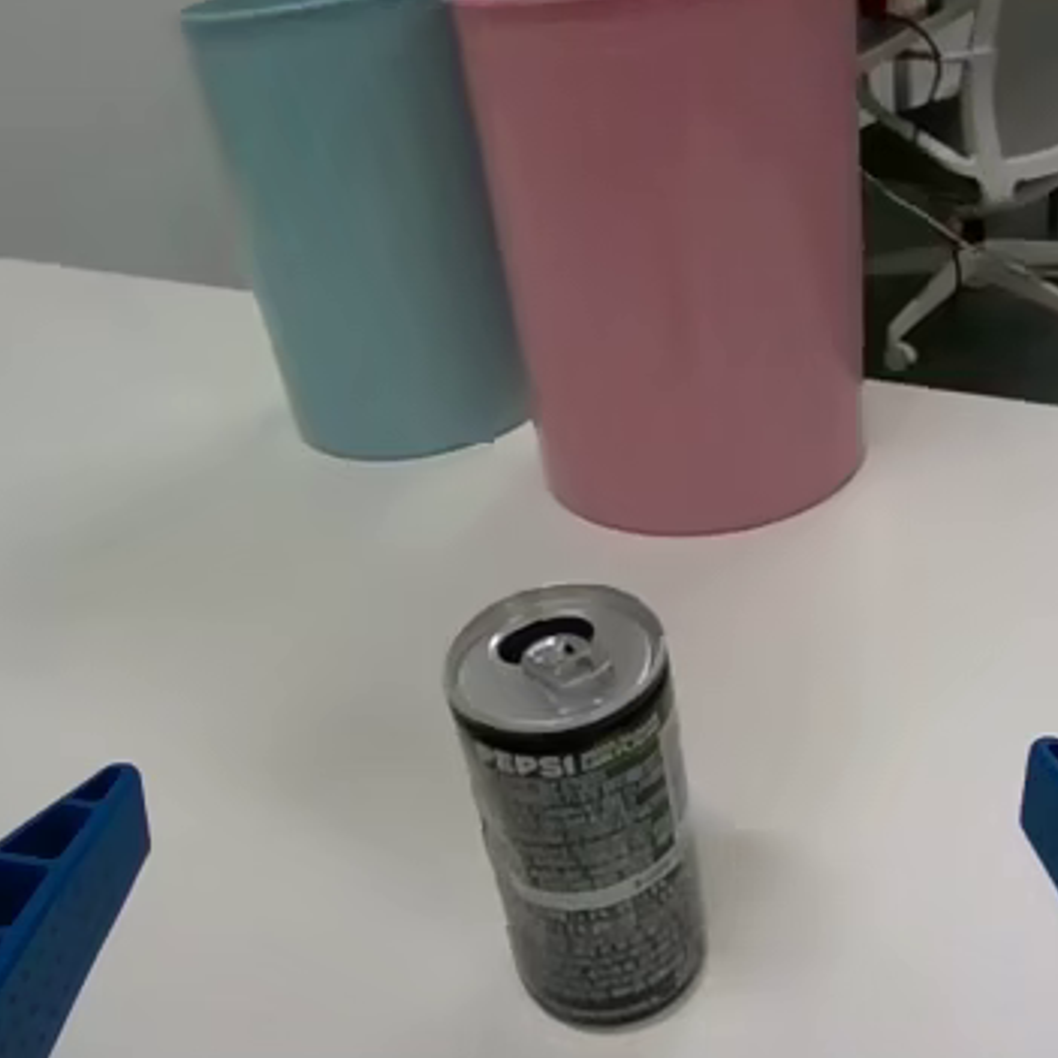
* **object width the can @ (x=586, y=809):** 4.9 centimetres.
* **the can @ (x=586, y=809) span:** 11.2 centimetres.
